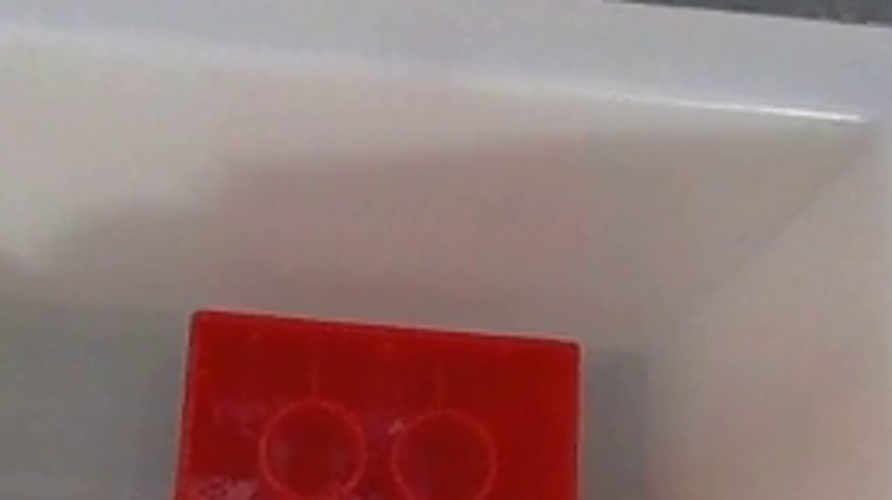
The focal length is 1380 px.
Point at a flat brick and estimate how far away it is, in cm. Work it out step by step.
Position in the image: (379, 459)
Opposite edges: (179, 446), (577, 472)
Span in the image = sqrt((577 - 179)^2 + (472 - 446)^2) = 399 px
Physical span: about 4.8 cm
Depth = focal length * physical span / span in the image = 1380 * 4.8 / 399 = 16.6 cm
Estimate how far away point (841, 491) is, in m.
0.12
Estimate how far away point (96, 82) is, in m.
0.12
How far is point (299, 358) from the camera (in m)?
0.16
